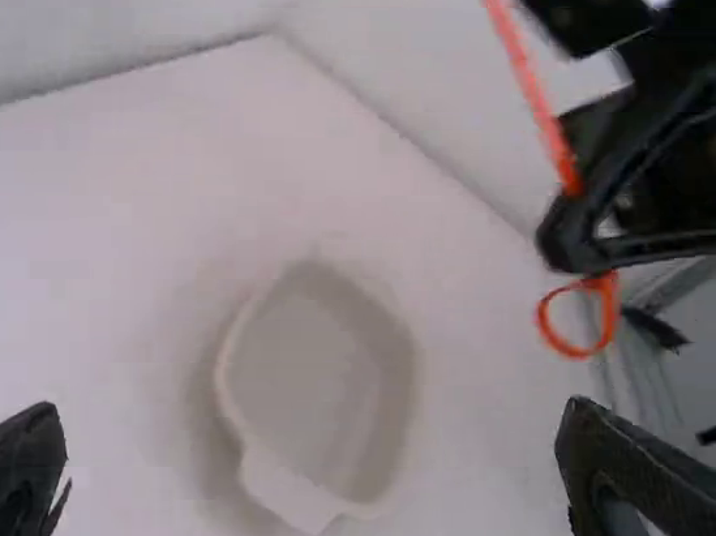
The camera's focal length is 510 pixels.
**Question:** Measure the gap from the fingertips to the white dish @ <317, 368>. Measure in cm. Digits only.
**Answer:** 30.5

